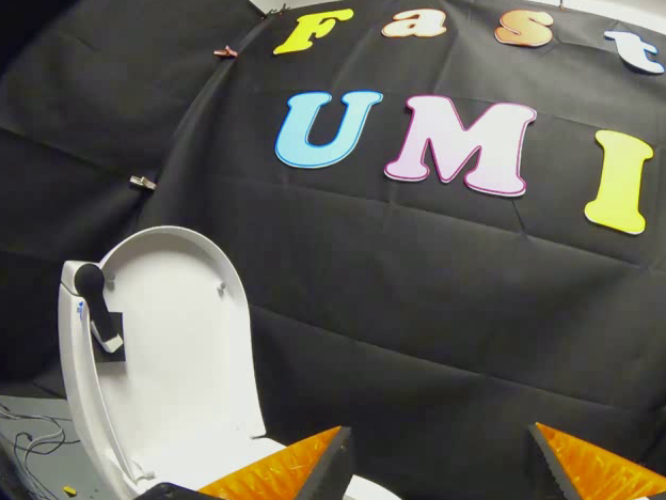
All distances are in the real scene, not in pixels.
I want to know how far point x=439, y=410 is from point x=333, y=279. Answer: approx. 44.6 cm
depth from camera for point x=333, y=279 Answer: approx. 88.6 cm
Distance of point x=514, y=431 from the lens? Answer: approx. 58.9 cm
Between point x=463, y=190 and point x=158, y=163, which is at greater depth? Answer: point x=158, y=163
What's the straight distance from point x=463, y=190 over to point x=158, y=163? Answer: approx. 123.3 cm
